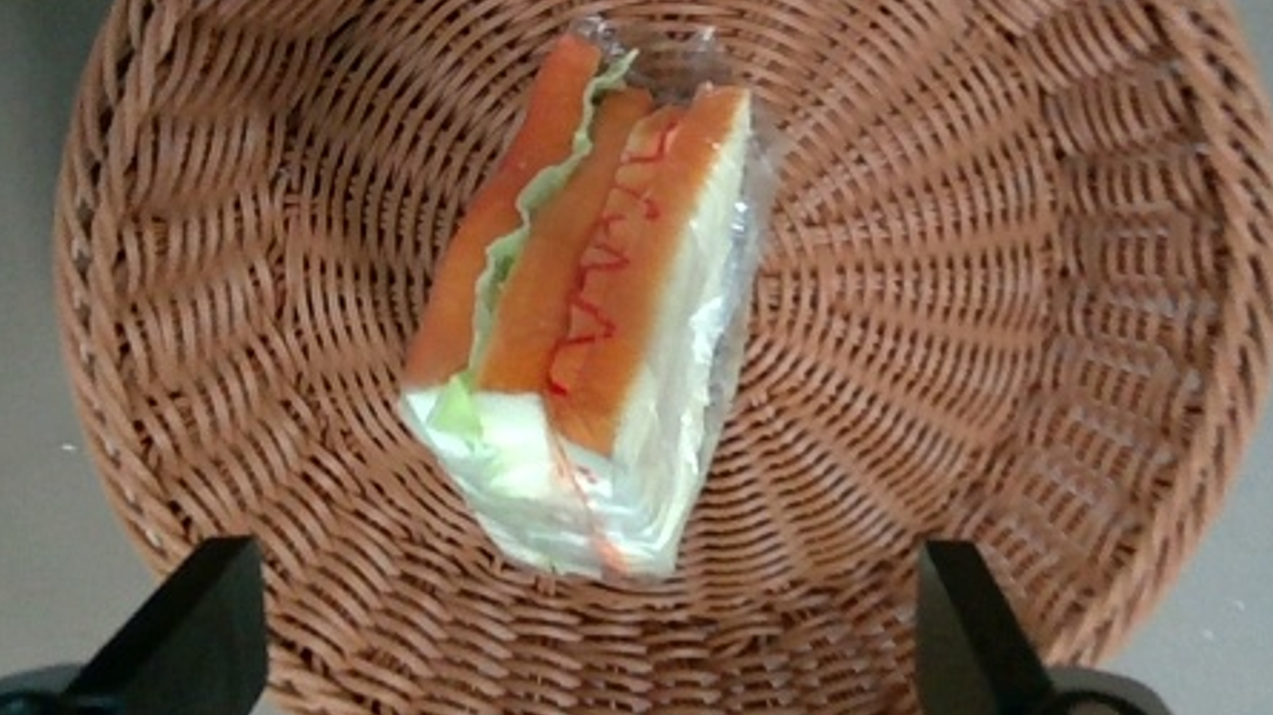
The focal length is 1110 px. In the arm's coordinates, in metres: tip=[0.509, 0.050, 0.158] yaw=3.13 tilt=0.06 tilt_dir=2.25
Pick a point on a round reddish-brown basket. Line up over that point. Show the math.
Round reddish-brown basket: pixel (991, 18)
Where the gripper would land: (605, 476)
Error right in the picture: about 0.100 m
Error up in the picture: about 0.070 m
Picture right, in the arm's axes = (cos(yaw), sin(yaw)) = (cos(3.13), sin(3.13)) = (-1.000, 0.012)
Picture up, in the arm's axes = (-sin(yaw), cos(yaw)) = (-0.012, -1.000)
Move = error right * picture right + error up * picture up = 0.100 * (-1.000, 0.012) + 0.070 * (-0.012, -1.000) = (-0.101, -0.069) m
Target = tip + move = (0.509, 0.050) + (-0.101, -0.069) = (0.408, -0.019) m
Distance to move = sqrt((-0.101)^2 + (-0.069)^2) = 0.122 m
Already lined up (within 0.02 m)? 0.122 >= 0.02, so no
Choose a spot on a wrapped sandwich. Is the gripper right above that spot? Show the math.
Wrapped sandwich: pixel (590, 304)
Where the gripper would land: (605, 476)
Error right in the picture: about -0.003 m
Error up in the picture: about 0.024 m
Picture right, in the arm's axes = (cos(yaw), sin(yaw)) = (cos(3.13), sin(3.13)) = (-1.000, 0.012)
Picture up, in the arm's axes = (-sin(yaw), cos(yaw)) = (-0.012, -1.000)
Move = error right * picture right + error up * picture up = -0.003 * (-1.000, 0.012) + 0.024 * (-0.012, -1.000) = (0.003, -0.024) m
Target = tip + move = (0.509, 0.050) + (0.003, -0.024) = (0.512, 0.026) m
Distance to move = sqrt(0.003^2 + (-0.024)^2) = 0.024 m
Lined up (within 0.02 m)? 0.024 >= 0.02, so no
